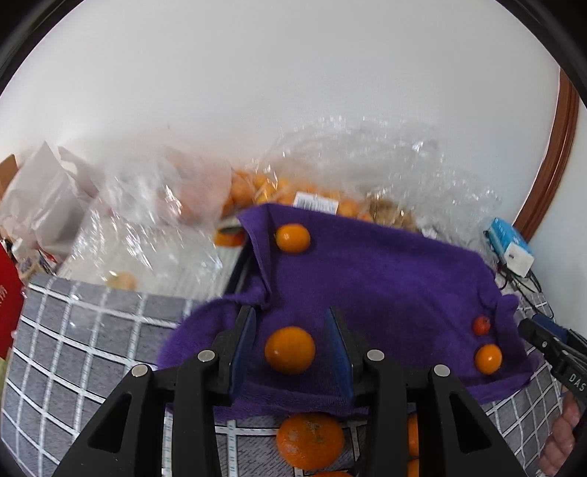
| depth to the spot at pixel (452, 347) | 17 centimeters. |
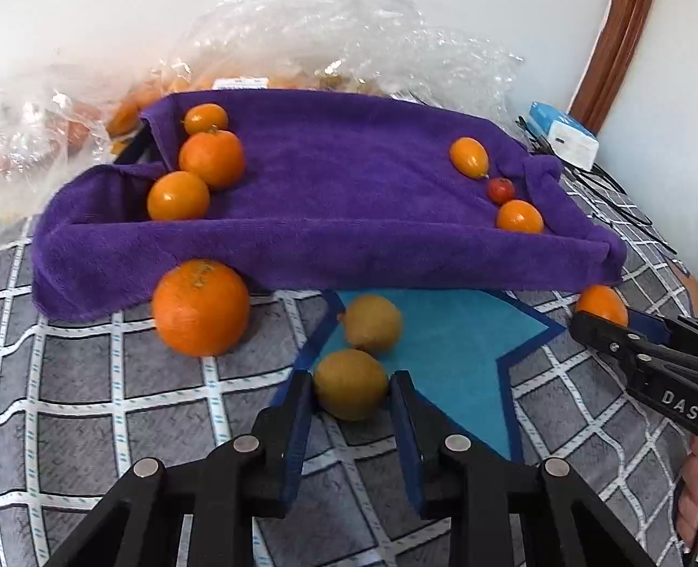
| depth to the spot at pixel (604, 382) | 15 centimeters. |
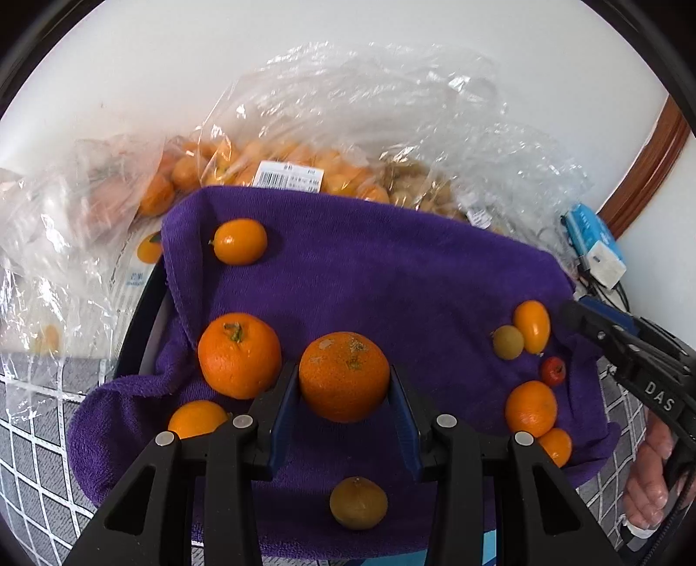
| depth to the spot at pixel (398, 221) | 19 centimeters. |
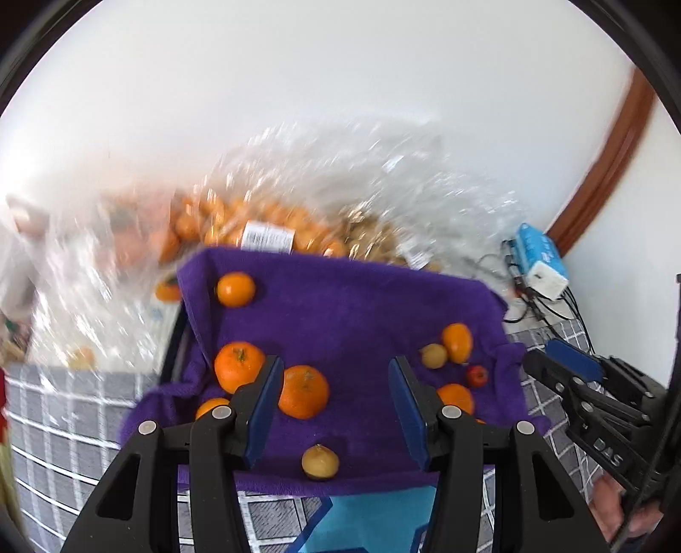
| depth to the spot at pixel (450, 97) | 24 centimeters. |
